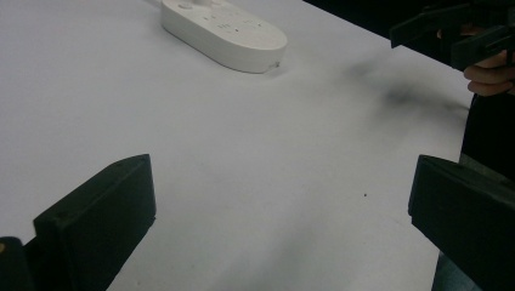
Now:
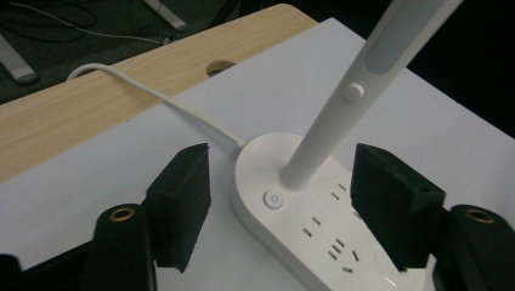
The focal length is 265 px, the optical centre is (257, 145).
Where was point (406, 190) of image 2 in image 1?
on the gripper
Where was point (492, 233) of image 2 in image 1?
on the gripper
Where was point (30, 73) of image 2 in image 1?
hidden
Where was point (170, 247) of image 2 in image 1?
on the gripper
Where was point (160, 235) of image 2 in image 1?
on the gripper
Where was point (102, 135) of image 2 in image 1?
out of view
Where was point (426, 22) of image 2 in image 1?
out of view
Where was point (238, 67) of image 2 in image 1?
out of view
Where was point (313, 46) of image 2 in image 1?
out of view
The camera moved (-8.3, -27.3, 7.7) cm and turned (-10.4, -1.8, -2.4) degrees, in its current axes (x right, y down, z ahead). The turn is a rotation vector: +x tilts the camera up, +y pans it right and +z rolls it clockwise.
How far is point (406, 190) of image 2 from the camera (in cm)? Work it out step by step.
Same point in image 1: it moves with the camera, so can't triangulate
Estimated depth ~ 7.2 cm
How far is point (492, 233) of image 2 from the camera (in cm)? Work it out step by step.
Same point in image 1: it moves with the camera, so can't triangulate
Estimated depth ~ 5.9 cm
